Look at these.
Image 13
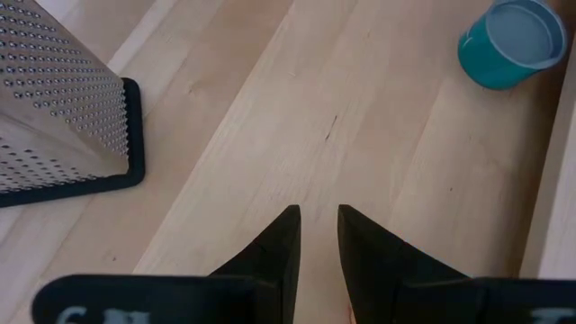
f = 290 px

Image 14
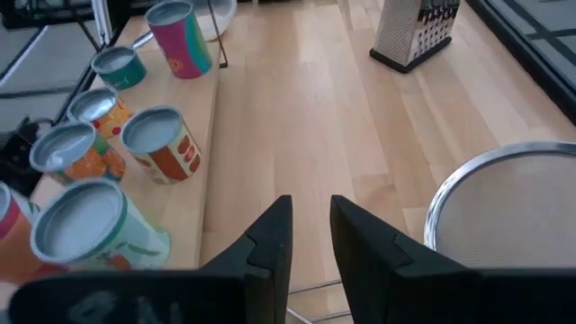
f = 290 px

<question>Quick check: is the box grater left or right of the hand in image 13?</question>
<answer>Left</answer>
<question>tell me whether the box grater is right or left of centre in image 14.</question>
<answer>Right</answer>
